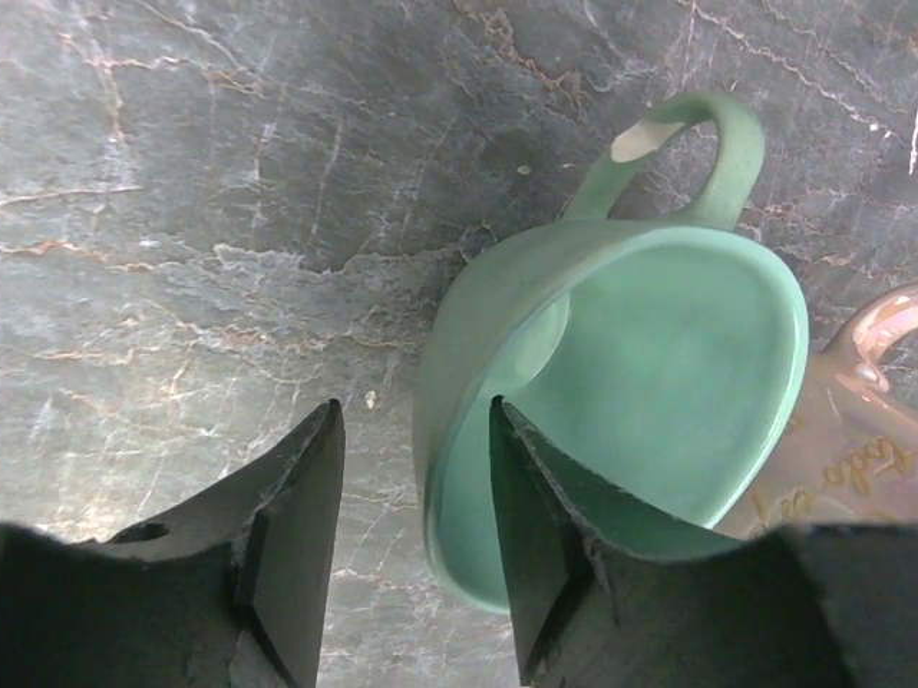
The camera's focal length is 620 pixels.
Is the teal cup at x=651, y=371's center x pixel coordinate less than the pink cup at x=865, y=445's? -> Yes
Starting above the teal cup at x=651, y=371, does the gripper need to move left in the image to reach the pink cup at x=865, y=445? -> No
